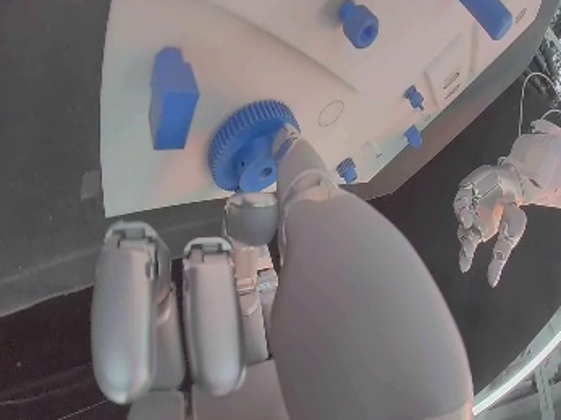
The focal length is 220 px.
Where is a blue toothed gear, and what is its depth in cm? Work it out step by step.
Location: (240, 151)
Endpoints: (229, 189), (272, 101)
Size in pixels = sqrt((272 - 229)^2 + (189 - 101)^2) = 98 px
Real size ≈ 5.7 cm
Depth = focal length * real size / size in pixels = 220 * 5.7 / 98 = 12.8 cm
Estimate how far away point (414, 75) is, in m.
0.178
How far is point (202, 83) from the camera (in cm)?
9.1
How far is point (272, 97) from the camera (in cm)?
12.4
